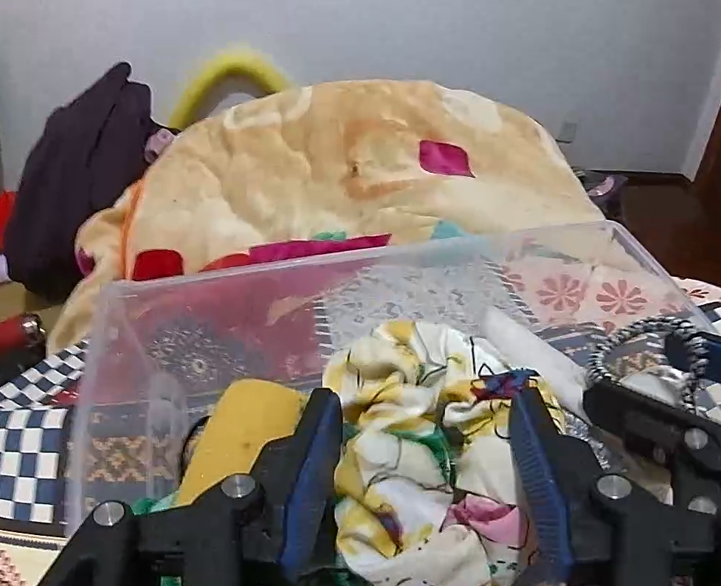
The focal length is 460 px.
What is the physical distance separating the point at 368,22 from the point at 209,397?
137.3 centimetres

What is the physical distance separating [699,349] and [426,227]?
1.168 feet

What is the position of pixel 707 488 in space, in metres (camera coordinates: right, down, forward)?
(0.080, 0.048, 0.077)

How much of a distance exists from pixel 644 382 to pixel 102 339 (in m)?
0.202

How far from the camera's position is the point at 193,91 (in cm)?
127.3

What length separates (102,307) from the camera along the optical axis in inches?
6.44

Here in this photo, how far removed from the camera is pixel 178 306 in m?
0.183

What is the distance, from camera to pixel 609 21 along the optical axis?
1.320 m

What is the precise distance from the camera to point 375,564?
0.091m

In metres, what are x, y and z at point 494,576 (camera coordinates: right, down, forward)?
(0.030, 0.071, 0.093)

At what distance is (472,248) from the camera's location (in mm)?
201

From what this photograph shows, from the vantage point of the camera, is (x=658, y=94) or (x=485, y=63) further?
(x=658, y=94)

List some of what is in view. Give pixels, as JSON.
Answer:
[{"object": "clear bin", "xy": [132, 341]}]

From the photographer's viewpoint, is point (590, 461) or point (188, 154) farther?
point (188, 154)

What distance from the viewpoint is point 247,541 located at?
6.8 centimetres

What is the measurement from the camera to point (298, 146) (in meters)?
0.661

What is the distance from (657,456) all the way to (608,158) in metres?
2.070

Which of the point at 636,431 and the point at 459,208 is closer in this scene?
the point at 636,431
